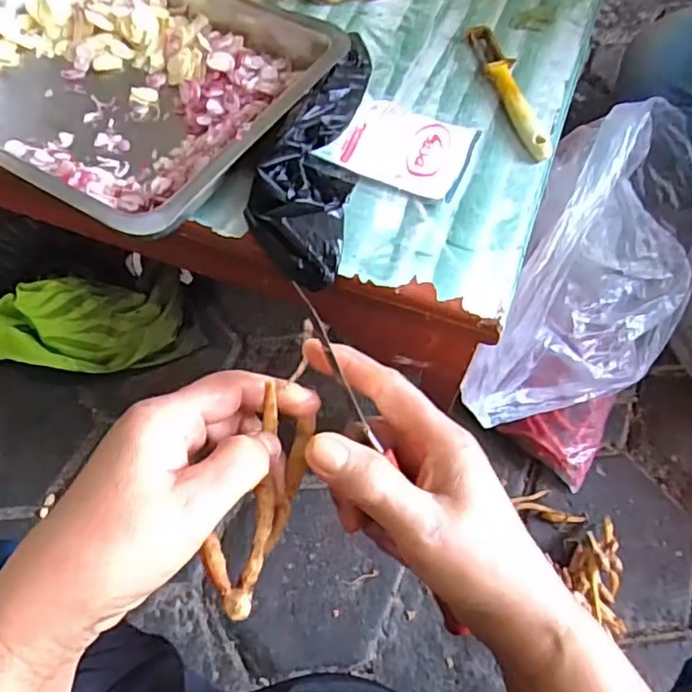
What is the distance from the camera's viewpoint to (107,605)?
0.216 meters

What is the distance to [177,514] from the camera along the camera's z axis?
0.226 m

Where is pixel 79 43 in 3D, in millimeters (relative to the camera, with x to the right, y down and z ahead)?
(-242, -275, 555)

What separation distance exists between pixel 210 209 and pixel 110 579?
328 mm

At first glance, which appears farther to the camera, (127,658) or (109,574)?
(127,658)

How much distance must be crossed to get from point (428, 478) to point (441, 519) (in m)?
0.021

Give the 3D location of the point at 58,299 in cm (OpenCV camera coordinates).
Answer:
(-35.3, -5.6, 74.8)

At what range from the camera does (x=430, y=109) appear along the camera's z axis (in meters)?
0.539

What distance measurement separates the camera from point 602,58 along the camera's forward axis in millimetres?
1114

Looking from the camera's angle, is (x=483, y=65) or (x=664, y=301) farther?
(x=664, y=301)

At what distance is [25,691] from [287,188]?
342 millimetres

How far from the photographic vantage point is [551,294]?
55.1 cm

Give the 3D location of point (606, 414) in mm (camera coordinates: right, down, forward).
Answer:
(314, 83, 736)

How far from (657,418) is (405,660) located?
0.424 metres

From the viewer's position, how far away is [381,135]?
0.498 metres

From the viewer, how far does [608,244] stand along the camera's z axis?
654 mm

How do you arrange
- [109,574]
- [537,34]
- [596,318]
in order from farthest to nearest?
1. [596,318]
2. [537,34]
3. [109,574]

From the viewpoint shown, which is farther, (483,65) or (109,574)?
(483,65)

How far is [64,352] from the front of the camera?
2.494 feet

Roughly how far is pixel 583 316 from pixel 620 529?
26.0 cm

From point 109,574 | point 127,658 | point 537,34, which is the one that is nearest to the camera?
point 109,574

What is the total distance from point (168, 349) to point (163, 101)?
341mm

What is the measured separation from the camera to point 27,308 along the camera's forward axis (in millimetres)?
754
